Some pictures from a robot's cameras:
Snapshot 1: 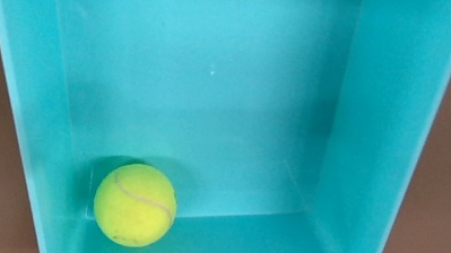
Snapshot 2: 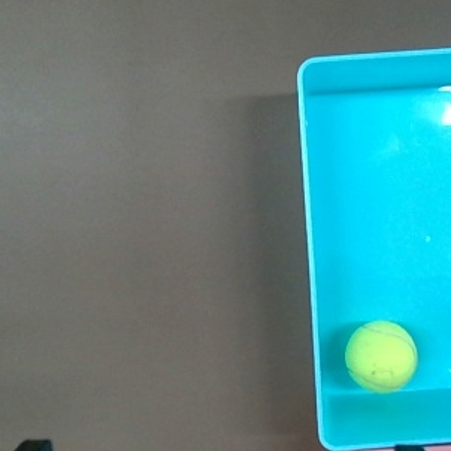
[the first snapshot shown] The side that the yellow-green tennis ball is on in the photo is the left.
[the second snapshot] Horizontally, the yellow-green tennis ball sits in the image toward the right.
